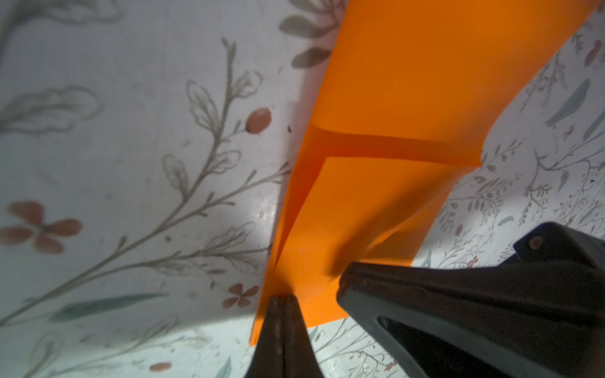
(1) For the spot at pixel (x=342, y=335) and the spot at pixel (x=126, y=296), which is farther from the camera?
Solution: The spot at pixel (x=342, y=335)
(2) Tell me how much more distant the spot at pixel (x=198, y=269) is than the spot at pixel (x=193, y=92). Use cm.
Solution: 2.2 centimeters
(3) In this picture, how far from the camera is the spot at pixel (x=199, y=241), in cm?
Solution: 6.8 centimeters
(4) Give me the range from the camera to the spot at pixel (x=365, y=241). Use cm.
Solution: 9.5 centimeters
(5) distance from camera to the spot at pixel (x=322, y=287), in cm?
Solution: 10.1 centimeters
